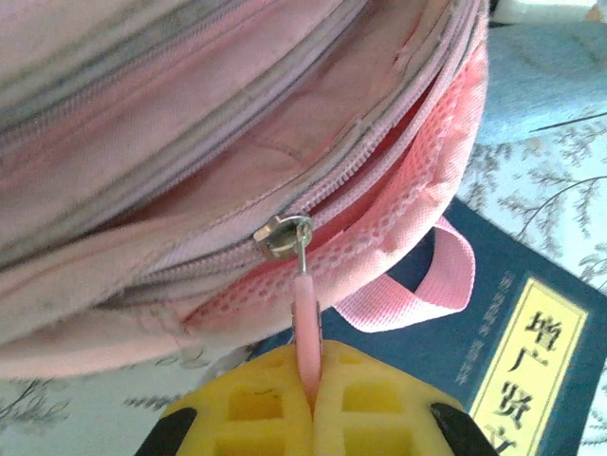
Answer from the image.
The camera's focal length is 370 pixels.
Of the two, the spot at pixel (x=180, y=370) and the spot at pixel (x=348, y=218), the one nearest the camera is the spot at pixel (x=348, y=218).
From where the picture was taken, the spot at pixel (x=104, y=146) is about 10.2 centimetres away.
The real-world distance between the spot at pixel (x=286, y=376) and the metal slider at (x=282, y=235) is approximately 3.8 centimetres.
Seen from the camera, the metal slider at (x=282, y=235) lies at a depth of 10.0 centimetres.
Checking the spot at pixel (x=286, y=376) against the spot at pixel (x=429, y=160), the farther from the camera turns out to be the spot at pixel (x=429, y=160).
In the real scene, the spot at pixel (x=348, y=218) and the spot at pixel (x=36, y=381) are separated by 12.1 centimetres, point to point.
